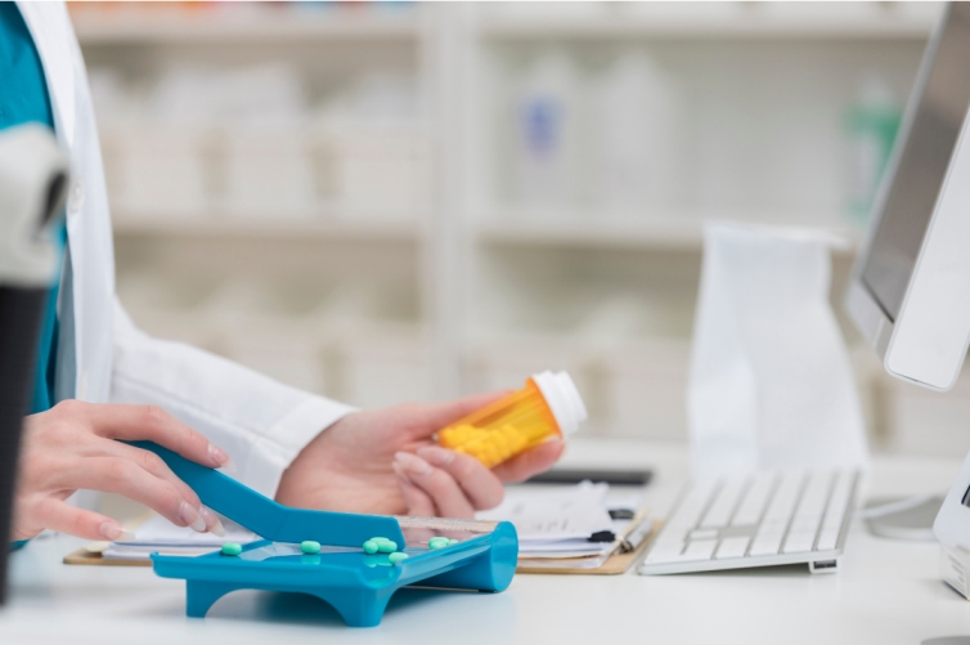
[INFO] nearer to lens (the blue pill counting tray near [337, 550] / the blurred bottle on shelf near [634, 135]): the blue pill counting tray
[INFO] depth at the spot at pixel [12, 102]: 1.27 m
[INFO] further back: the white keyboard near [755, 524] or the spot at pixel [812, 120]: the spot at pixel [812, 120]
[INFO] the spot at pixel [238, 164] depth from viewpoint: 2.59 m
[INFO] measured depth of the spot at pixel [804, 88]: 2.55 m
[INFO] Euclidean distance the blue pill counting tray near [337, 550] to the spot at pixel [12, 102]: 0.42 m
